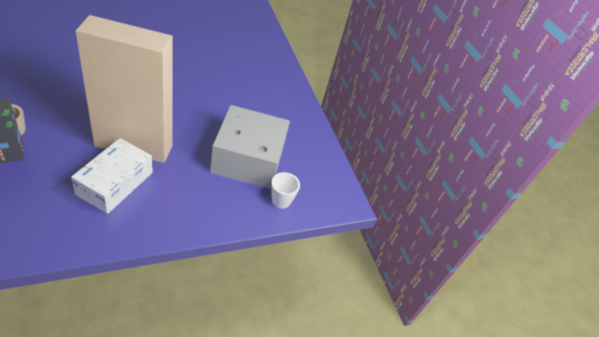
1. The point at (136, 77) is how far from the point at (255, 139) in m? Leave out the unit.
0.231
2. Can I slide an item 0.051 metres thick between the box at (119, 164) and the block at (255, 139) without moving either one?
Yep
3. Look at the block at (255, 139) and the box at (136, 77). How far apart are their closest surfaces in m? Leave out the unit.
0.086
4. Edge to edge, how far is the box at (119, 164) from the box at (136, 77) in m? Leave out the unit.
0.007
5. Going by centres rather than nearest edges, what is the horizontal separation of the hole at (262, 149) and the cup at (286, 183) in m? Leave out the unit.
0.073
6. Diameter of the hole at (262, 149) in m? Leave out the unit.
0.018
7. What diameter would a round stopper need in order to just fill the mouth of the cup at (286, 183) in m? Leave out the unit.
0.046
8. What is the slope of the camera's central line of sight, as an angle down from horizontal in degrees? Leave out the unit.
47
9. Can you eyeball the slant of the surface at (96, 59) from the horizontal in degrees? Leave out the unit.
90
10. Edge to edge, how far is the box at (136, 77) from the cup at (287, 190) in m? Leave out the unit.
0.203
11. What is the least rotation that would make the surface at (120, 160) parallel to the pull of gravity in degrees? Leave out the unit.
90
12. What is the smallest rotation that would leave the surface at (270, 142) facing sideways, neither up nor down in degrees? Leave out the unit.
89
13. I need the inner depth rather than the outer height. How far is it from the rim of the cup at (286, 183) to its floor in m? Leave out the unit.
0.047
